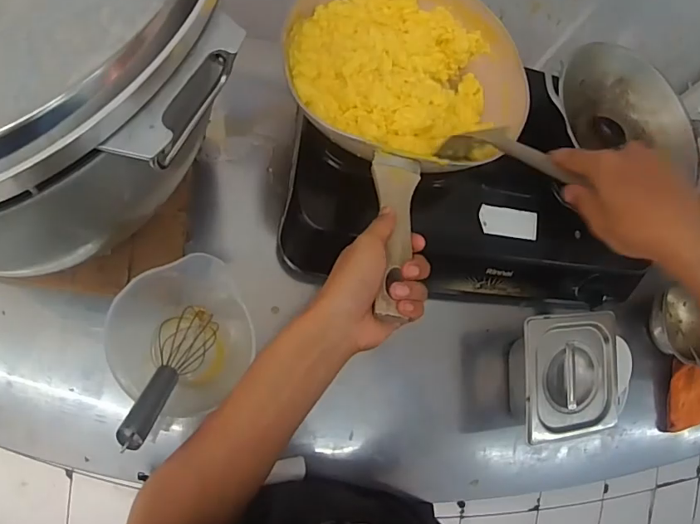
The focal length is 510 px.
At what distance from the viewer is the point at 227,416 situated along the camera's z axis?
0.370 metres

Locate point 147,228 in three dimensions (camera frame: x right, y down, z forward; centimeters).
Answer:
(-27.8, -4.0, 66.3)

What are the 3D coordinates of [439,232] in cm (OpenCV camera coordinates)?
(12.2, -3.8, 68.9)

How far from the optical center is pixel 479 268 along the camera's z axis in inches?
26.97

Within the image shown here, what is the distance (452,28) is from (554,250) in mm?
340

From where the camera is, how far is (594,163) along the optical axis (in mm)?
354

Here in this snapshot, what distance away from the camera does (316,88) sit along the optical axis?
0.561m

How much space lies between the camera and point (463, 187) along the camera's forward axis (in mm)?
669

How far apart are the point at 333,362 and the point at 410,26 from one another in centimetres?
46.0

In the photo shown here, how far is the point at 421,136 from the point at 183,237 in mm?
352

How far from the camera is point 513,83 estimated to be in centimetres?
60.5

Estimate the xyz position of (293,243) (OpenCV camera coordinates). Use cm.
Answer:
(-7.3, -2.4, 66.0)

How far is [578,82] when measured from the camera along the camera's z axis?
0.687 m

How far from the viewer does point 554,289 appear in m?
0.727

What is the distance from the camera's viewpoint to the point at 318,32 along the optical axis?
1.878ft
